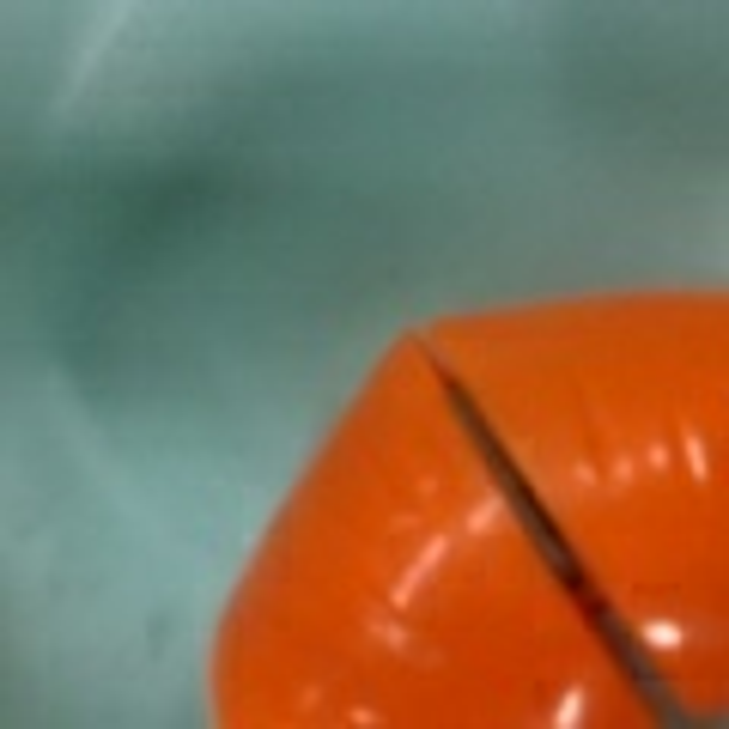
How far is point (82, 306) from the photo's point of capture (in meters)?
0.086

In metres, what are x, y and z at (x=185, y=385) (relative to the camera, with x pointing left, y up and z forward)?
(0.020, 0.001, 0.087)

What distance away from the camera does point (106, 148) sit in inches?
3.28

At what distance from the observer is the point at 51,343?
0.284 ft

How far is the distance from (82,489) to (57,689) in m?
0.018

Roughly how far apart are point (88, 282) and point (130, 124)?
0.049 ft

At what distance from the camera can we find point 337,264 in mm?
83

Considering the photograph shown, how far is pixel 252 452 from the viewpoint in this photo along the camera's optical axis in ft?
0.284

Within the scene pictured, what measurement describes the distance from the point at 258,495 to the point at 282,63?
0.039m

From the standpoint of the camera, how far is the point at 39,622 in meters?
0.083

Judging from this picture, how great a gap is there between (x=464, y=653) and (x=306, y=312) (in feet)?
0.116

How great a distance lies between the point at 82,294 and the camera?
0.086m

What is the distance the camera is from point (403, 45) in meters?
0.080

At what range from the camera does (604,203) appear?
7.9cm

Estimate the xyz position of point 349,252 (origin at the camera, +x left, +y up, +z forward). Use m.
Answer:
(0.004, 0.013, 0.083)

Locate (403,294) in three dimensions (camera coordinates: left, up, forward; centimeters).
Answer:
(-0.1, 0.9, 8.3)

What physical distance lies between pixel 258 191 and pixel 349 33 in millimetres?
16
